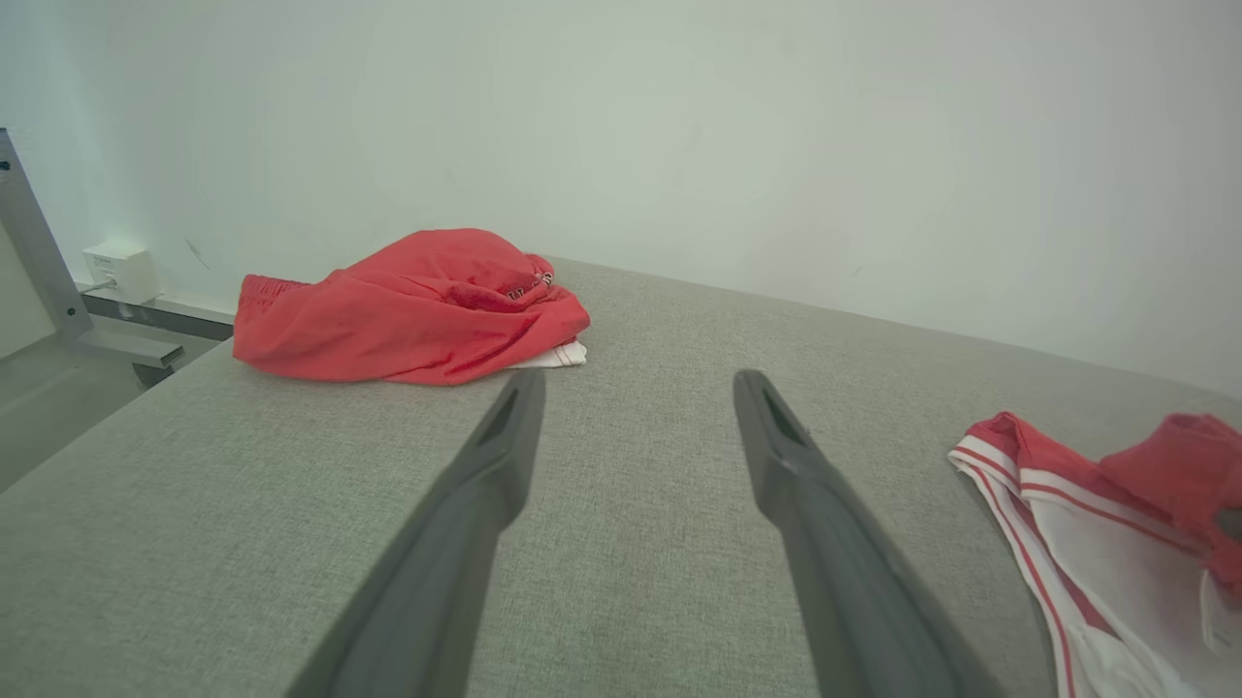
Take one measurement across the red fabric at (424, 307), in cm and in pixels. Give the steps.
True size ≈ 23.2 cm
Opposite edges: (236, 316), (577, 301)
Apparent size = sqrt((577 - 236)^2 + (316 - 301)^2) = 341 px
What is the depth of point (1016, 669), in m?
0.191
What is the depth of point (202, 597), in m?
0.176
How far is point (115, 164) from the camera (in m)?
0.685
